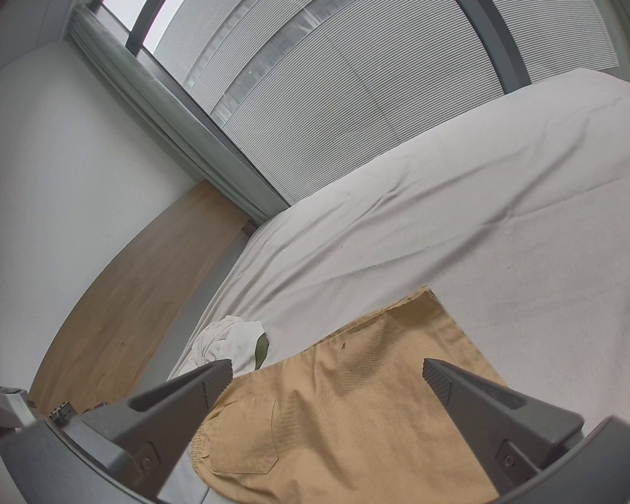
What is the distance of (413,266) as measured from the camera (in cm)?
29.5

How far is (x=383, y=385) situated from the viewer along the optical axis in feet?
0.655

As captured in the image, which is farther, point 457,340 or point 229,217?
point 229,217

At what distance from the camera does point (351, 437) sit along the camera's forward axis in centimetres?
16.6

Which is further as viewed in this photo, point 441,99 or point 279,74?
point 279,74

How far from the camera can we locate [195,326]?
0.882 metres

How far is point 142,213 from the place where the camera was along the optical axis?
90.5 cm

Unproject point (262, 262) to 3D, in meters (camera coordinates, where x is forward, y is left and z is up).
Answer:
(0.785, 0.203, -0.040)

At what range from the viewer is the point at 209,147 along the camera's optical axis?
99.6 cm

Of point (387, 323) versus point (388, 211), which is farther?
point (388, 211)

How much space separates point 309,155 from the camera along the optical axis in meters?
1.062

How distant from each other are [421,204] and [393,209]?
0.069 metres

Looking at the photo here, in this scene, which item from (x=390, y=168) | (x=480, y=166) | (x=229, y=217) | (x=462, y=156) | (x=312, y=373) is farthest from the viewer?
(x=229, y=217)

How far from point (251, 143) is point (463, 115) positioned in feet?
3.534

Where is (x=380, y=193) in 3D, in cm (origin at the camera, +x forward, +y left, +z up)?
(55.4, -18.4, 16.8)

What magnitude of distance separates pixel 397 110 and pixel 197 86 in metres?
1.147

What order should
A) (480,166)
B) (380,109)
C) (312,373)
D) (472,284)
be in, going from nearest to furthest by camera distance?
(472,284) < (312,373) < (480,166) < (380,109)

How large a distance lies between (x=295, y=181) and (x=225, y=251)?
583 mm

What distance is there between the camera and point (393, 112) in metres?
0.803

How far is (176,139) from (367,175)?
1.089 meters

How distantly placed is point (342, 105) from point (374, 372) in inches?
41.57

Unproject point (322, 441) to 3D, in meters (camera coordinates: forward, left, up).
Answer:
(0.176, -0.006, -0.210)

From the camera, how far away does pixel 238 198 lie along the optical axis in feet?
3.959
